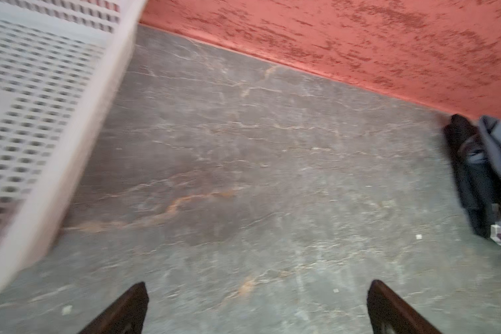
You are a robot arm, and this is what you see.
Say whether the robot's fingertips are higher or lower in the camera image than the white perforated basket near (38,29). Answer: lower
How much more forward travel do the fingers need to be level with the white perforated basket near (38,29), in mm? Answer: approx. 266 millimetres
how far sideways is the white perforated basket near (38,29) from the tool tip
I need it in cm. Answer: 28.2 centimetres left
